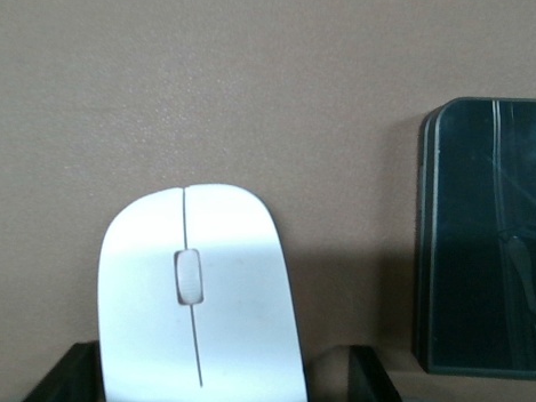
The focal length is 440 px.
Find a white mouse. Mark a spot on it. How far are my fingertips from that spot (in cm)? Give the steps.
Where the fingertips would meet: at (222, 357), depth ≈ 16.4 cm
White mouse: at (199, 350), depth ≈ 12.6 cm
Ahead = object depth - fingertip depth = 12.6 - 16.4 = -3.8 cm
Right of the fingertips ≈ -0.4 cm
Down from the fingertips ≈ -1.7 cm
Distance = √(ahead² + right² + down²) = √((-3.8)² + (-0.4)² + (-1.7)²) = 4.2 cm
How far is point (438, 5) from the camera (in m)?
0.146
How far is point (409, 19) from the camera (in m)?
0.146
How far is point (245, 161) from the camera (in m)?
0.148
